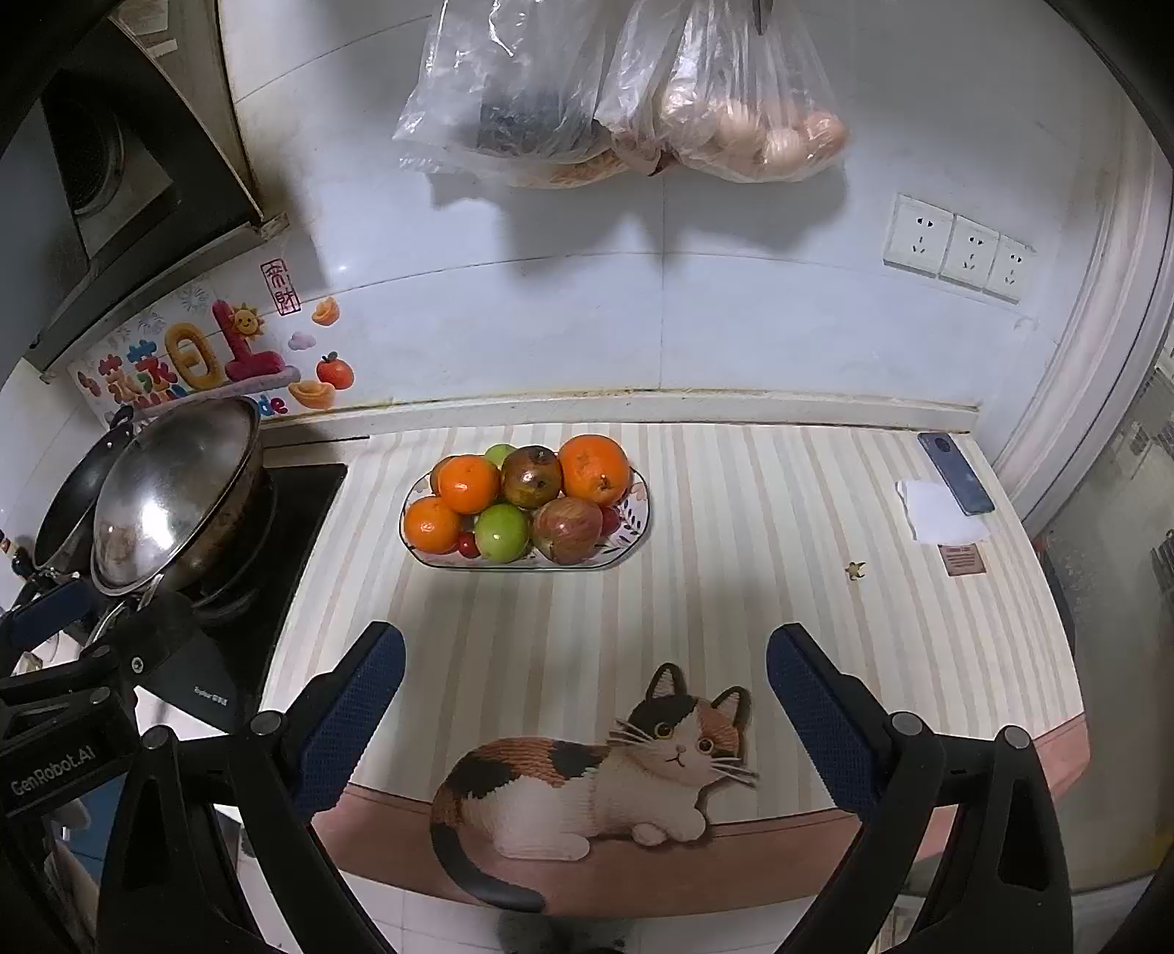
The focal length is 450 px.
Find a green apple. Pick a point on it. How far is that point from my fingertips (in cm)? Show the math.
Where the fingertips would meet: pixel (588, 622), depth: about 12.9 cm
Green apple: pixel (503, 528), depth: about 43.6 cm
Forward = object depth - fingertip depth = 43.6 - 12.9 = 30.7 cm
Right of the fingertips: about -8.0 cm
Down from the fingertips: about -0.7 cm
Distance = sqrt(forward^2 + right^2 + down^2) = sqrt(30.7^2 + (-8.0)^2 + (-0.7)^2) = 31.7 cm
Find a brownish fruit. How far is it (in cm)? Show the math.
Pixel: (532, 475)
Opposite edges: (531, 445), (531, 508)
Apparent span = 508 - 445 = 63 px
Physical span: about 6.2 cm
Depth = focal length * physical span / apparent span = 450 * 6.2 / 63 = 44.3 cm
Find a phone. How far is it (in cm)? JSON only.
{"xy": [943, 452], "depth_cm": 52.1}
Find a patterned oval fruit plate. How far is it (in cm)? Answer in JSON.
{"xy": [633, 511], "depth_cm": 48.3}
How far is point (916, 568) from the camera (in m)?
0.42
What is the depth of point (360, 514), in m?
0.53
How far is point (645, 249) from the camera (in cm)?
42.5
